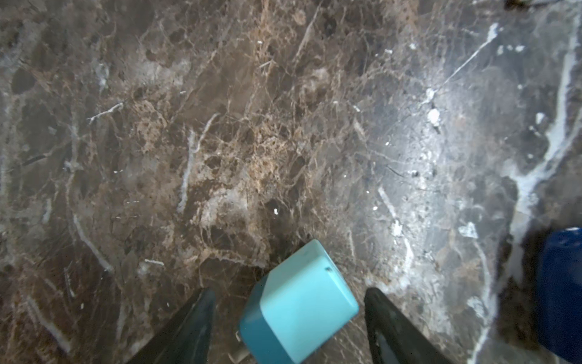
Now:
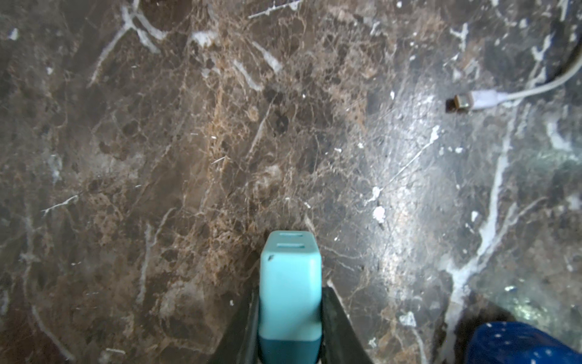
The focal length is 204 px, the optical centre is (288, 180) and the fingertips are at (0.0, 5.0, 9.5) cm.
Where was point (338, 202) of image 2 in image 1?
[390, 105]
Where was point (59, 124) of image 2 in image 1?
[108, 34]
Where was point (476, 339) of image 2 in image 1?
[555, 243]
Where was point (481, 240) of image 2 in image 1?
[549, 144]
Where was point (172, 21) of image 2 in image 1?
out of view
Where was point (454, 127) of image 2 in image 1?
[513, 24]
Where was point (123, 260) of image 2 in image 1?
[165, 168]
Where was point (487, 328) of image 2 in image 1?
[563, 233]
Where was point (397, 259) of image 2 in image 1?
[455, 165]
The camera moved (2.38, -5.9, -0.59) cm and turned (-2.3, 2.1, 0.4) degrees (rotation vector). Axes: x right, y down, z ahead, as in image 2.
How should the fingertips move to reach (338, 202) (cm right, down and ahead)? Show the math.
Same point in image 1: (390, 105)
Lens distortion: small
With the camera's turn undone = (390, 105) rotated by (2.3, -2.1, -0.4) degrees = (382, 96)
Parallax in y = 96 - 202 = -106 px
Pixels from centre = 96 - 180 = -84 px
Depth = (focal length * move down - pixels from centre * move ahead) / parallax = (204 * (-5.9) - (-84) * (-0.59)) / (-106) = (-1203.6 - 49.56) / (-106) = -1253.16 / (-106) = 11.8 cm
Right of the camera = (x - centre x) * depth / focal length = (338 - 288) * 11.8 / 204 = 2.9 cm
Down from the camera = (y - centre y) * depth / focal length = (202 - 180) * 11.8 / 204 = 1.3 cm
From the fingertips = (right, down, depth) - fingertips = (2.9, 1.3, 11.8) - (0.0, 5.0, 9.5) = (2.9, -3.7, 2.3) cm
Between the fingers? no
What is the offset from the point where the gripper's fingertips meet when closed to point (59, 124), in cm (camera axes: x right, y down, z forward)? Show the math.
Same point in image 1: (108, 34)
Lens distortion: small
With the camera's turn undone = (108, 34) rotated by (2.3, -2.1, -0.4) degrees = (87, 17)
Parallax in y = 17 - 124 = -107 px
Pixels from centre = 17 - 180 = -163 px
Depth = (focal length * move down - pixels from centre * move ahead) / parallax = (204 * (-5.9) - (-163) * (-0.59)) / (-107) = (-1203.6 - 96.17) / (-107) = -1299.77 / (-107) = 12.1 cm
Right of the camera ~ -13.6 cm
Down from the camera ~ -3.1 cm
From the fingertips = (right, down, depth) - fingertips = (-13.6, -3.1, 12.1) - (0.0, 5.0, 9.5) = (-13.6, -8.1, 2.6) cm
Between the fingers? no
